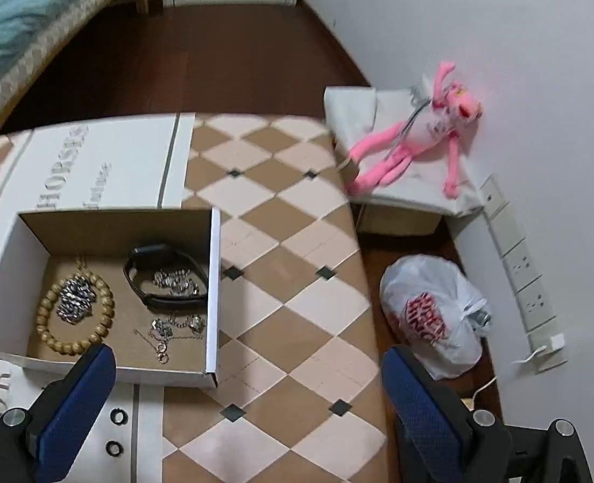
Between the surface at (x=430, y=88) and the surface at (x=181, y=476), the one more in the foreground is the surface at (x=181, y=476).
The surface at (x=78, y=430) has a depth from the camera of 0.07 m.
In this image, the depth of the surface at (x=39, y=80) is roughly 1.14 m.
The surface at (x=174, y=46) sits 1.40 m from the camera.
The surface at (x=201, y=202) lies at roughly 0.32 m from the camera.
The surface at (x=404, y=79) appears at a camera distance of 0.98 m.
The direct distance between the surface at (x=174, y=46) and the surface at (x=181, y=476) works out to 1.77 m.
